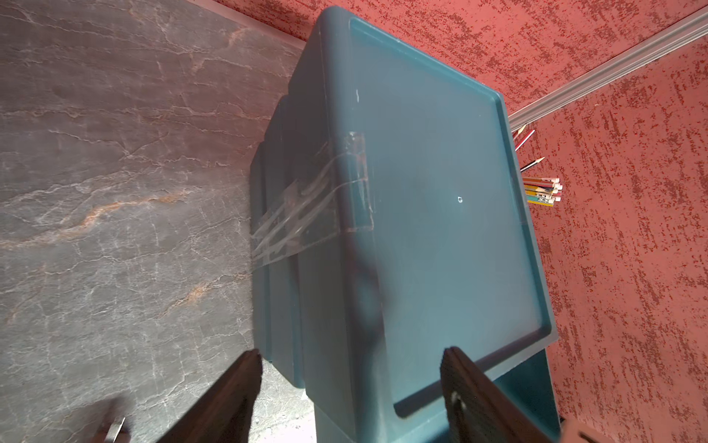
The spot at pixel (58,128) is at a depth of 23.4 cm.
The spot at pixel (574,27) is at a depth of 45.8 cm.
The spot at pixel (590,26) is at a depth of 45.9 cm.
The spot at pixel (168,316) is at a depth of 24.9 cm.
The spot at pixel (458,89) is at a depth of 19.9 cm.
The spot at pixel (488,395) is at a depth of 6.9 cm.
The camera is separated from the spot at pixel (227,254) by 28.8 cm.
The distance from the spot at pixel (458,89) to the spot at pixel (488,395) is 20.0 cm.
